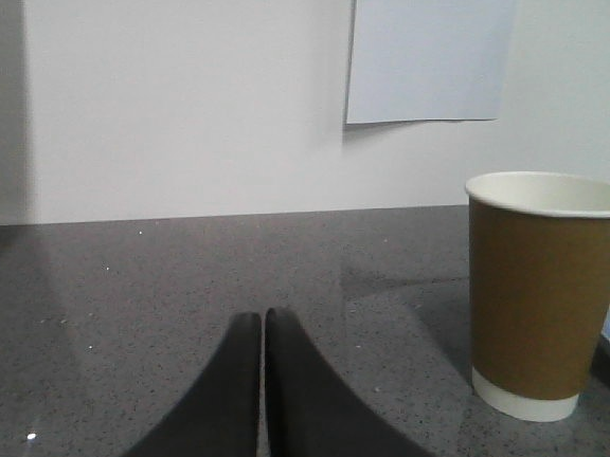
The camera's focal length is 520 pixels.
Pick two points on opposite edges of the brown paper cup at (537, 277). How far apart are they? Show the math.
Physical span: about 14.5 cm
Edge pixels: (537, 172), (537, 420)
Span in pixels = 420 - 172 = 248 px
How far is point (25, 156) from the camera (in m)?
0.608
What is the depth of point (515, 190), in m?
0.321
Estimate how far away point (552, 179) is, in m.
0.320
